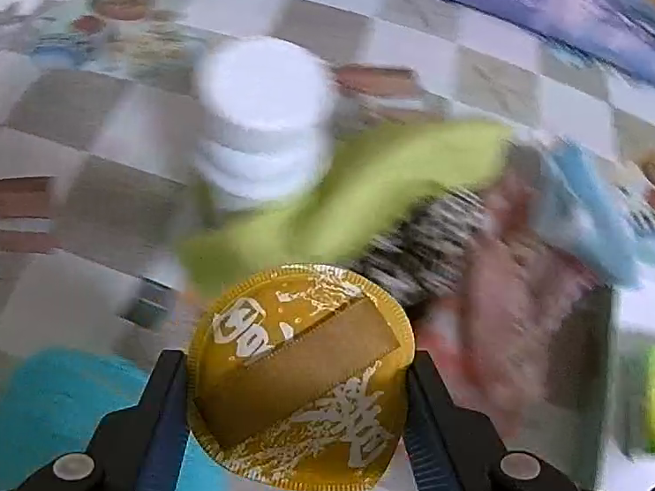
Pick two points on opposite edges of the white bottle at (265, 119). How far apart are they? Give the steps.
Physical size ≈ 7.0 cm
Edge pixels: (265, 36), (265, 204)
Size in pixels = 204 − 36 = 168 px
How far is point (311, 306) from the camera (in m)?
0.11
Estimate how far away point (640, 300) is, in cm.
28.2
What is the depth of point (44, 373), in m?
0.16
